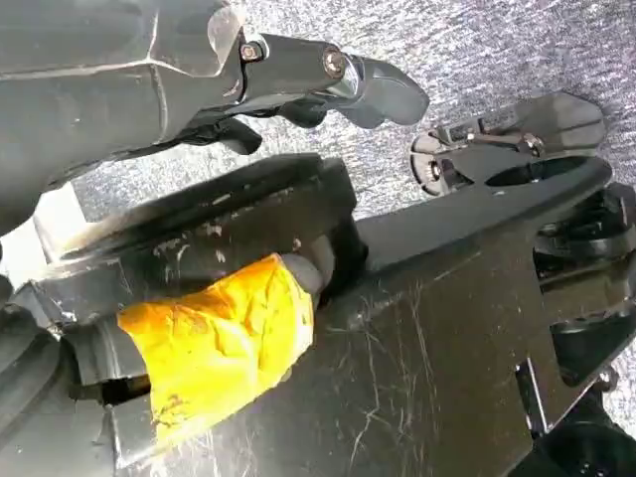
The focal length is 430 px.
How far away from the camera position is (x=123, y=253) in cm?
11.4

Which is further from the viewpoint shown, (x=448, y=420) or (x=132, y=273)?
(x=448, y=420)

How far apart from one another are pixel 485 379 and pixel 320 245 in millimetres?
91

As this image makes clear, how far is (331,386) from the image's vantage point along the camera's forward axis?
0.440 ft

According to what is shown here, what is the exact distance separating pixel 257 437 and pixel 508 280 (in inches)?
4.59

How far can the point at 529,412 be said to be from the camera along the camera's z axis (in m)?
0.193

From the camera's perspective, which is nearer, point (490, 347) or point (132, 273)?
point (132, 273)

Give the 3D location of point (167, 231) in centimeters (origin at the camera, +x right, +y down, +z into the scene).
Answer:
(-4.1, -0.2, 11.6)

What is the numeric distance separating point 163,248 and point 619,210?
223 mm

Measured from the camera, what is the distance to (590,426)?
376 mm

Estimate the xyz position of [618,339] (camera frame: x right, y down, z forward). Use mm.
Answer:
(164, 55, 240)

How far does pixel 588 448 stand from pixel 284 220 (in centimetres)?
37.8

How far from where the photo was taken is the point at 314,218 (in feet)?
0.444

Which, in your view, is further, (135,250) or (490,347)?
(490,347)

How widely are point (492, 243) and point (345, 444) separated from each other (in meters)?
0.094

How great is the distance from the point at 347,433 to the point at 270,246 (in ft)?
0.216

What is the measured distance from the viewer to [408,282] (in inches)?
5.88

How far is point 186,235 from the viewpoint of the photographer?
0.115m

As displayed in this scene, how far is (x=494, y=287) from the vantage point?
0.174 metres

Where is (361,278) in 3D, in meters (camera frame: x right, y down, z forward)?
(0.015, 0.014, 0.149)

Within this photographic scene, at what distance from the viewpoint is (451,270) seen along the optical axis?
15.9 cm
